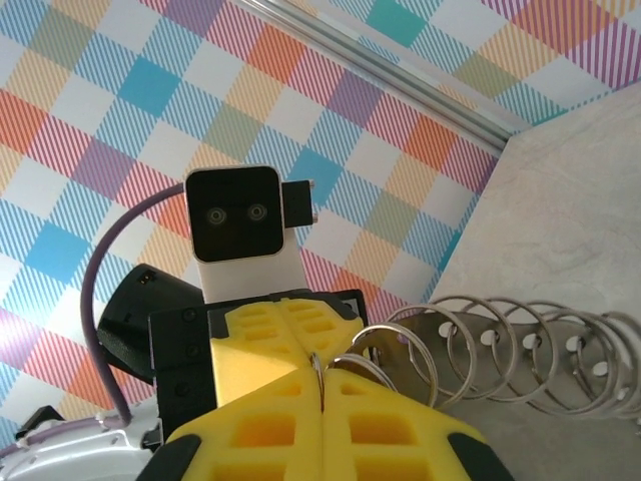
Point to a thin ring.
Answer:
(352, 363)

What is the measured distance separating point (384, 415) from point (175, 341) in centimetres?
11.8

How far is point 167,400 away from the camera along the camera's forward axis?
6.31 inches

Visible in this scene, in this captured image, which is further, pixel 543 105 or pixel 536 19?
pixel 543 105

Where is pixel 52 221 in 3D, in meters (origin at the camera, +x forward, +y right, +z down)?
(0.711, -0.480, -0.036)

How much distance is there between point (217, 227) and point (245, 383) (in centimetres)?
9.0

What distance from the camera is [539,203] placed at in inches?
21.64

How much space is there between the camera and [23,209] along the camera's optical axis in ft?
2.314

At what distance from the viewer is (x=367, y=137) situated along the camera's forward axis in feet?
2.548

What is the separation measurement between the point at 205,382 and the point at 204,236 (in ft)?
0.206

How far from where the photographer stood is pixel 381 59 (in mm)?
751

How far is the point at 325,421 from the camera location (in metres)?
0.067

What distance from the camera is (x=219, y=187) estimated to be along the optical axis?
0.176 m

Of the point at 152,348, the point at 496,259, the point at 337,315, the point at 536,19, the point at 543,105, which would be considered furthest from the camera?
the point at 543,105

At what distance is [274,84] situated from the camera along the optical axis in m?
0.756

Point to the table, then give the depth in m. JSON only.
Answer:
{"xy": [591, 181], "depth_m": 0.473}

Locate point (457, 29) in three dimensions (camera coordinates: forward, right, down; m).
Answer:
(0.588, 0.213, -0.320)

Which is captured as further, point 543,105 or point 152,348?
point 543,105

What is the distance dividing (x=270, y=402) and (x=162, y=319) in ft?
0.349
